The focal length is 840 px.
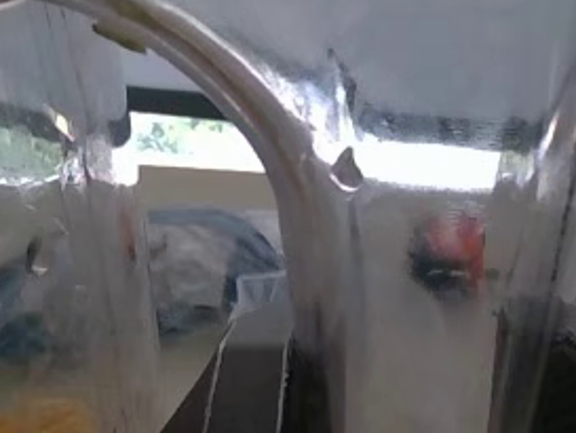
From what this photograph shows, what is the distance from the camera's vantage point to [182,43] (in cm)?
6.9

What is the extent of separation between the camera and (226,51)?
0.225ft

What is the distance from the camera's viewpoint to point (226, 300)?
0.497 meters

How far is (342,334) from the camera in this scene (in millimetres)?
76
